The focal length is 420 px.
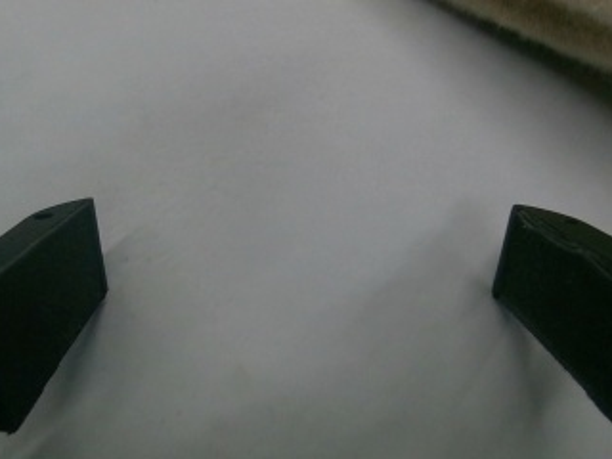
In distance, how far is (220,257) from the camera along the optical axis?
0.101 meters

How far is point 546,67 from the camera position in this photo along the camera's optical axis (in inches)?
5.46

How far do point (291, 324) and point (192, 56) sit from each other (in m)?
0.088

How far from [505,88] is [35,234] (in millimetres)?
134

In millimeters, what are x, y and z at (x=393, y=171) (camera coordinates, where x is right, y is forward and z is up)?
(24, 116, 16)

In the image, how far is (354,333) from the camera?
0.096 meters

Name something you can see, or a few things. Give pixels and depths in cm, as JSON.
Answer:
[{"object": "grey mat", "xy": [299, 144], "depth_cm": 11.7}]

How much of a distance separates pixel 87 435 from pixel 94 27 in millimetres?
119

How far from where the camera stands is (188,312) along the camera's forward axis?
94 mm

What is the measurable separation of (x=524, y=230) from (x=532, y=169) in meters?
0.050

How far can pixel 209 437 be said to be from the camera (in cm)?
8.4

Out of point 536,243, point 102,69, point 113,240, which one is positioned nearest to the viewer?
point 536,243

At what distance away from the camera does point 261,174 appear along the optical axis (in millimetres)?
111

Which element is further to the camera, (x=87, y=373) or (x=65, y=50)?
(x=65, y=50)

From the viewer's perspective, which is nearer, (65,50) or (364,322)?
(364,322)

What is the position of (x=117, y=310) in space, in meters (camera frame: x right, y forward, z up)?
(-0.044, 0.093, -0.019)

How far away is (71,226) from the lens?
0.238ft

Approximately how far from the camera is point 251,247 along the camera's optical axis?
10.2 centimetres
